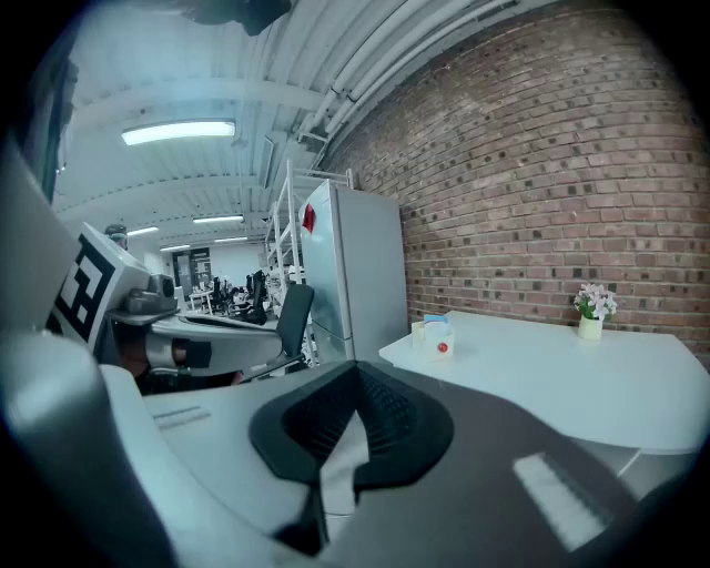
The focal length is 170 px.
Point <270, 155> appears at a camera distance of 168.1 centimeters.
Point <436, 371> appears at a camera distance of 43.6 centimeters.
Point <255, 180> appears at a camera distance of 246.5 centimeters.
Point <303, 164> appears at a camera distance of 198.5 centimeters.
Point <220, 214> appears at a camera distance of 359.1 centimeters.
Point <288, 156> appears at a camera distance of 177.5 centimeters.
